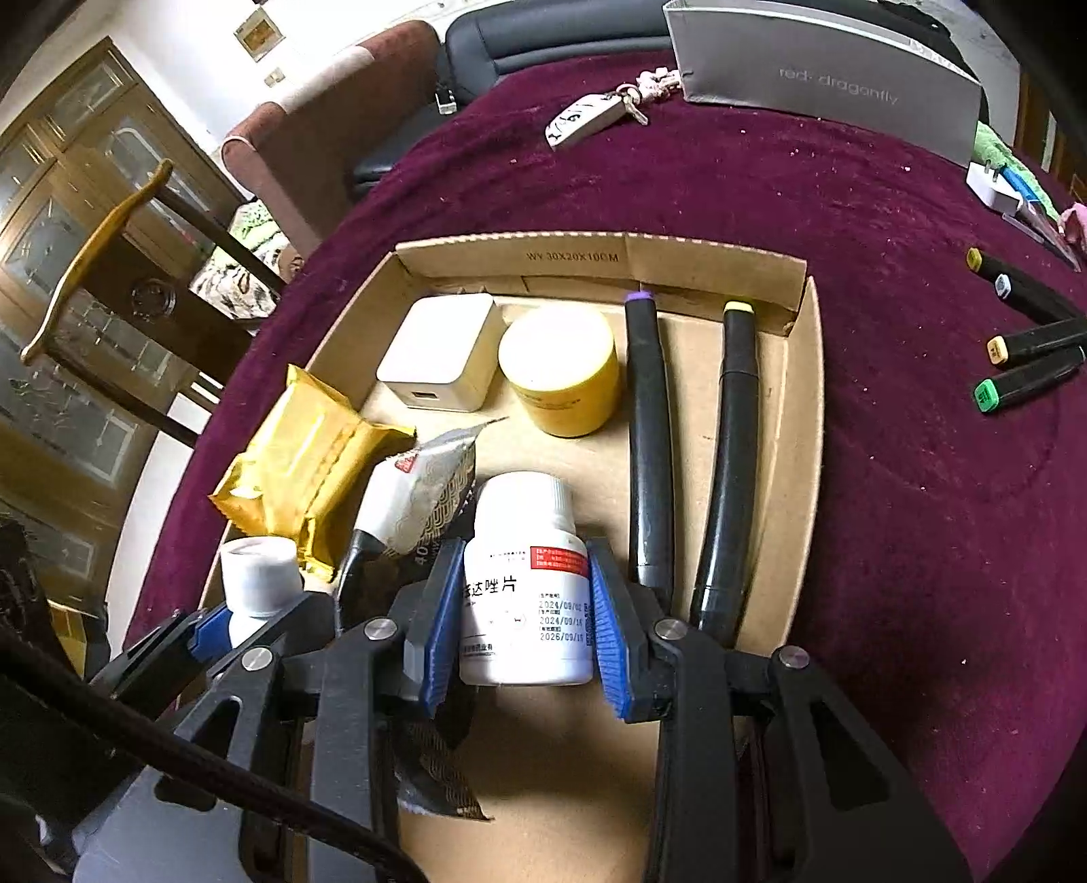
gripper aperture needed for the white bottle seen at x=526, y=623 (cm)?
3.0 cm
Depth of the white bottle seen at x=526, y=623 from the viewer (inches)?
3.6 in
